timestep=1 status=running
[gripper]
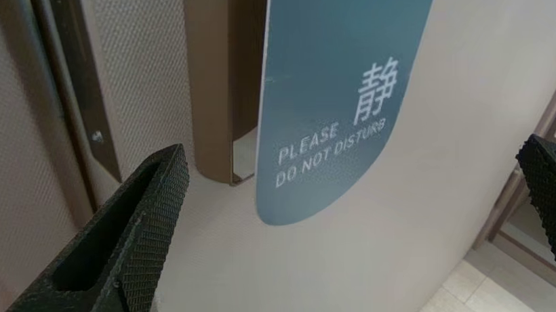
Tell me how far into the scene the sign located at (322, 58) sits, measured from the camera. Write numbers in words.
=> fifteen centimetres
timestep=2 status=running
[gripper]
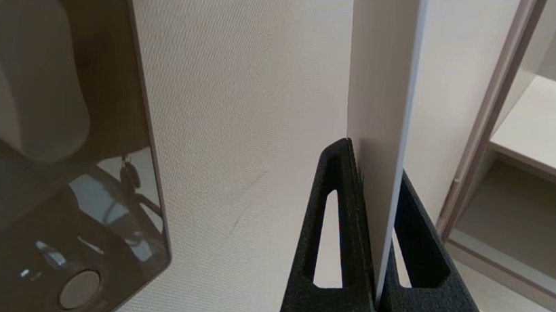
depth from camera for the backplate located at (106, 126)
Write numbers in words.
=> fifteen centimetres
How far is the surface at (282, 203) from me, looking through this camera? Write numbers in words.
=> twenty-nine centimetres
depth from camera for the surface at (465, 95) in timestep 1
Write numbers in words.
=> forty-seven centimetres
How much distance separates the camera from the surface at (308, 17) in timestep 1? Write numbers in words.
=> fourteen centimetres
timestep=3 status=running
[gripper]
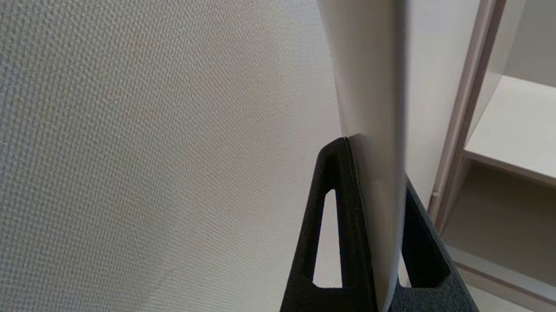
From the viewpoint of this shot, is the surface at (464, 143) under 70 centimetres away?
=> no
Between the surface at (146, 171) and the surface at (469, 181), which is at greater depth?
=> the surface at (469, 181)
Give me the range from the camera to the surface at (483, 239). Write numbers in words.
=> one hundred fifteen centimetres
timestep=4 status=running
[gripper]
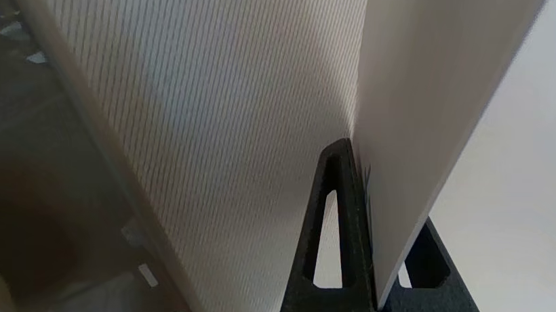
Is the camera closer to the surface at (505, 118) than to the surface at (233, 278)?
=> no
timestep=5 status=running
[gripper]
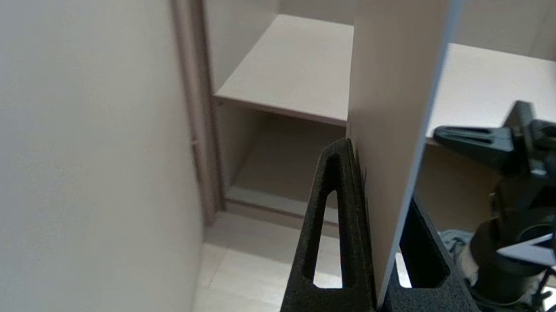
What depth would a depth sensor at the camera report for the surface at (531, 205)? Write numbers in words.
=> thirty-eight centimetres
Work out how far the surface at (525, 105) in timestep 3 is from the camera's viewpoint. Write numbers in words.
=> one hundred seven centimetres
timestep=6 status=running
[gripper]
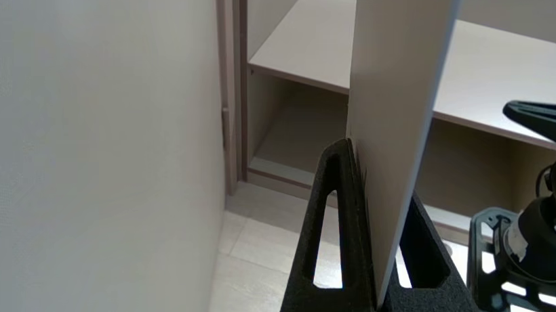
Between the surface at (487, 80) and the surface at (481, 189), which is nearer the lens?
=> the surface at (487, 80)
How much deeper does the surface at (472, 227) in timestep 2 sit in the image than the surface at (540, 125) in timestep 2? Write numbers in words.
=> seventeen centimetres
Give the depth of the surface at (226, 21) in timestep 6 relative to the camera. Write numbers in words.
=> eighty-seven centimetres
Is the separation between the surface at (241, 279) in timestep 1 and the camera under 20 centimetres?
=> no
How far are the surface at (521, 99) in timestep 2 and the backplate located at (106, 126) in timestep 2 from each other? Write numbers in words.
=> one hundred eighteen centimetres
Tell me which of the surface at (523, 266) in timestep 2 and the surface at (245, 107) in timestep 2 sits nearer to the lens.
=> the surface at (245, 107) in timestep 2
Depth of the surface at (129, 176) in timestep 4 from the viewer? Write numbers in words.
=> twelve centimetres
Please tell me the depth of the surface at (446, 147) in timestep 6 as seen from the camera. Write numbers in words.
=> one hundred twenty-eight centimetres
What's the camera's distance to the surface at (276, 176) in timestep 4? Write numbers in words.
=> fifteen centimetres
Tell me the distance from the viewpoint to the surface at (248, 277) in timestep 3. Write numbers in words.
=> twenty-five centimetres
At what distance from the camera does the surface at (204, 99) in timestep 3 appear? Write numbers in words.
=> seventeen centimetres
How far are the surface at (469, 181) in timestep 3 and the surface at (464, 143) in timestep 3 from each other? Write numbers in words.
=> forty-six centimetres
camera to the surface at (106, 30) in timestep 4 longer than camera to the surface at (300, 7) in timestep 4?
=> no
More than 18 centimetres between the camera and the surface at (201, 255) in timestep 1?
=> yes
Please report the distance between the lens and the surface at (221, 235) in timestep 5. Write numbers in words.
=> one hundred eighteen centimetres
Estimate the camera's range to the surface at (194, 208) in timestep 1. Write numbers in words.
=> twenty-three centimetres
